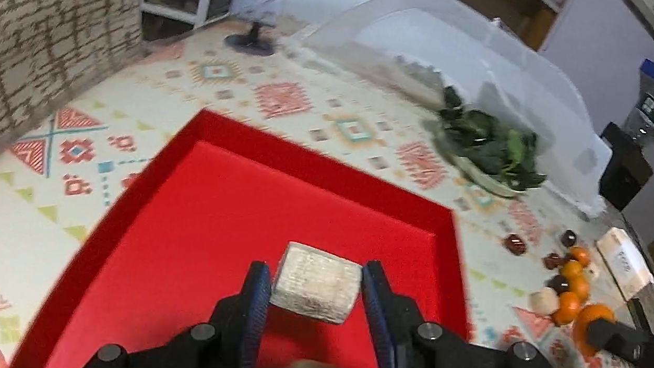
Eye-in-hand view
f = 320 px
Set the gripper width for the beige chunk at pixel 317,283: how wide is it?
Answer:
1.2 inches
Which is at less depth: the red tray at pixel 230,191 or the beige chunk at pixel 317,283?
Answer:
the beige chunk
